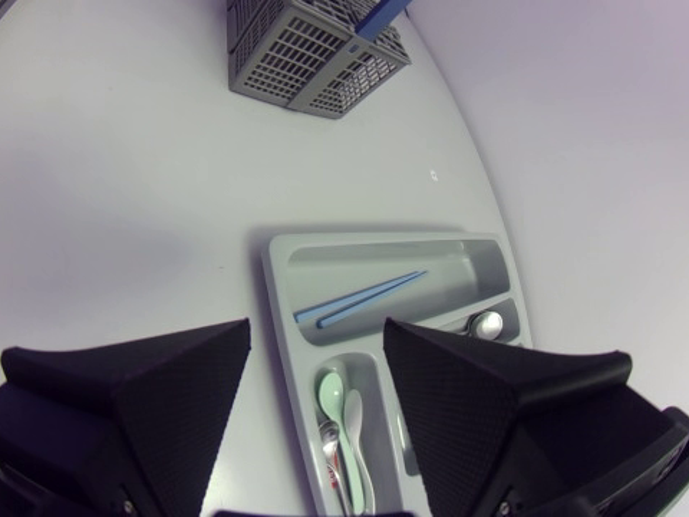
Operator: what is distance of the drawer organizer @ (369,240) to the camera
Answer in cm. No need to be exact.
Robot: Roughly 27 centimetres.
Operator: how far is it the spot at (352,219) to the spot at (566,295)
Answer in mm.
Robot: The distance is about 509 millimetres.
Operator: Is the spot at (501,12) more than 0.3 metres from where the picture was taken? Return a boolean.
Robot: True
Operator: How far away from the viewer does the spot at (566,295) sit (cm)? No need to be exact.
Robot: Roughly 55 centimetres.
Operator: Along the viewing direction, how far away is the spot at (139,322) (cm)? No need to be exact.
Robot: The camera is 17 centimetres from the spot at (139,322).
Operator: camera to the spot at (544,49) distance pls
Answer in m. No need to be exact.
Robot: It's roughly 0.54 metres from the lens.
